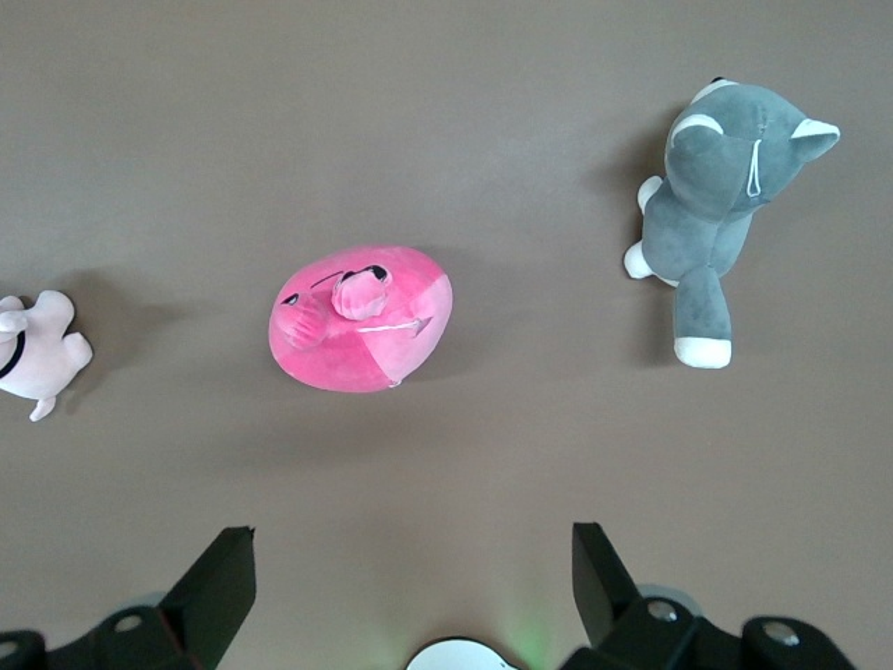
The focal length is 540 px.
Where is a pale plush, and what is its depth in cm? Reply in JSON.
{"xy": [42, 359], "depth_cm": 58.1}
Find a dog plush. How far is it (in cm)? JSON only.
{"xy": [740, 143], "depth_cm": 44.9}
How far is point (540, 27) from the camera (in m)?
0.574
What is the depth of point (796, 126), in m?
0.447
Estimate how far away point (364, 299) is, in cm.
43.6
